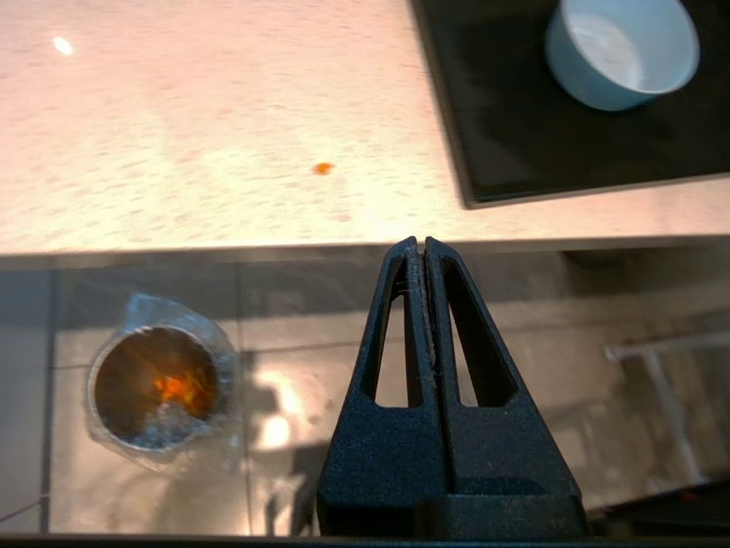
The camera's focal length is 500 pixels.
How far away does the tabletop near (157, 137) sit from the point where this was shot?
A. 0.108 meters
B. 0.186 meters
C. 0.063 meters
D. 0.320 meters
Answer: D.
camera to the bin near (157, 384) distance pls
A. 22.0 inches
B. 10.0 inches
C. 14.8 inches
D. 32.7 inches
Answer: D.
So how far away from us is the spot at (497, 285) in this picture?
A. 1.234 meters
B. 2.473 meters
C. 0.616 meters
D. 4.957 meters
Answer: A.
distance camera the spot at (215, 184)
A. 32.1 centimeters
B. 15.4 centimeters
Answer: A.
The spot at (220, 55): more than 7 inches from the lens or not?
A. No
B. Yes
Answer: B.
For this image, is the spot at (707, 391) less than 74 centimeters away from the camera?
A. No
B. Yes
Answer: A.
